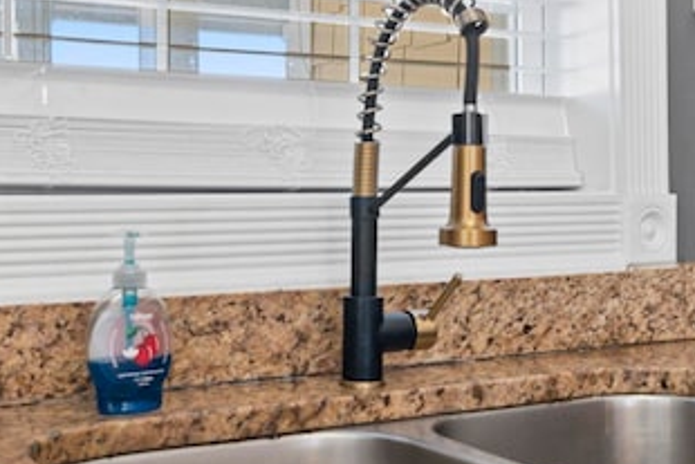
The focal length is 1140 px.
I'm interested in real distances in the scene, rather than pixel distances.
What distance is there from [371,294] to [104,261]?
32 cm

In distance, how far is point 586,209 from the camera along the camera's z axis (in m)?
1.70

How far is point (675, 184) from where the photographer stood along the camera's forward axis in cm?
182

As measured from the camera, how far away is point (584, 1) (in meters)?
1.80

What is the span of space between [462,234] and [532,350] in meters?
0.42

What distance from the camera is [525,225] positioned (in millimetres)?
1654

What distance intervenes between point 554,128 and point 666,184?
0.20 metres

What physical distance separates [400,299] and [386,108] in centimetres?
30

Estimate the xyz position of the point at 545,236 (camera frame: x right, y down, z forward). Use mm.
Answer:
(292, 7, 1668)

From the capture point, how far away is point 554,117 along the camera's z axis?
181 cm

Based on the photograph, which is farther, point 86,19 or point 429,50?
point 429,50

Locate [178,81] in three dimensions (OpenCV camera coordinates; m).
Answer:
(-0.22, -0.20, 1.51)

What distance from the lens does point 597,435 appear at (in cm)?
149

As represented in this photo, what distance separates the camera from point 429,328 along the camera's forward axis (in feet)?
4.70

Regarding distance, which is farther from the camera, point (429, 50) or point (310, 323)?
point (429, 50)

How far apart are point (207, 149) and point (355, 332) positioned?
0.32 meters

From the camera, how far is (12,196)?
136cm

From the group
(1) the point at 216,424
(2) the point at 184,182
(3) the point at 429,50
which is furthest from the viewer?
(3) the point at 429,50

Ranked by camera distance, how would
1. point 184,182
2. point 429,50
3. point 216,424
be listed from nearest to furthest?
point 216,424, point 184,182, point 429,50

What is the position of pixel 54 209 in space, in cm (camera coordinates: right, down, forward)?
(-34, -3, 134)

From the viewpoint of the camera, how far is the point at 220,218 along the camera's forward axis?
4.71 feet

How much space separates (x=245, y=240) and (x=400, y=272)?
235 mm
